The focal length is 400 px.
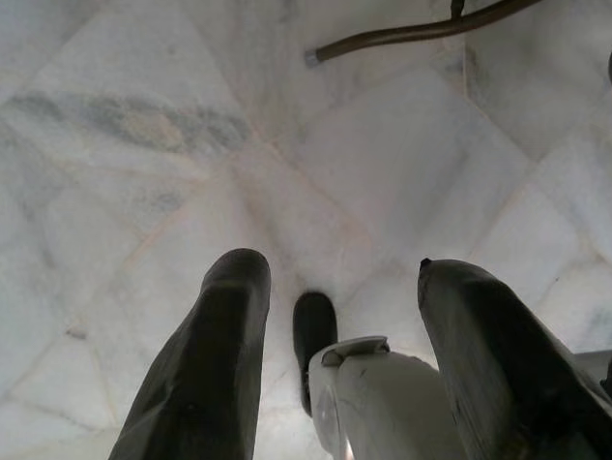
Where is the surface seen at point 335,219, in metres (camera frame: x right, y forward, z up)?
(0.050, 0.664, 0.018)

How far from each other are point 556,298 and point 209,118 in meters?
0.682

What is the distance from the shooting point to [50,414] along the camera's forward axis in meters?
0.633

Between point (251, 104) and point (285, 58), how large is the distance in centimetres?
9.9

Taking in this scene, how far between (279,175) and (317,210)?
0.087m

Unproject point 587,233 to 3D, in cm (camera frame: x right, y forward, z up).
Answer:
(50.4, 69.1, -0.7)

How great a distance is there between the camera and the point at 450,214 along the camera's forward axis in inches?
26.64

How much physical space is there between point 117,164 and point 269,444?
1.736 feet

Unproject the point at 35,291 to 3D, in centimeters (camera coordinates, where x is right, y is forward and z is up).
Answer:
(-44.7, 64.1, -10.2)

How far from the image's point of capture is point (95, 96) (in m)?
0.658

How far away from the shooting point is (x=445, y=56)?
0.687 metres

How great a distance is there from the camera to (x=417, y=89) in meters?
0.681

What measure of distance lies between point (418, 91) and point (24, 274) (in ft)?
2.409

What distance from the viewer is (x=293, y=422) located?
643mm

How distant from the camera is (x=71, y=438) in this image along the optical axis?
63.3cm

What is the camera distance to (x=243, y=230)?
65.7 centimetres

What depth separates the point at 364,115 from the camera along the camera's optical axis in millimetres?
673

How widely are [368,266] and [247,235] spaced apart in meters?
0.212
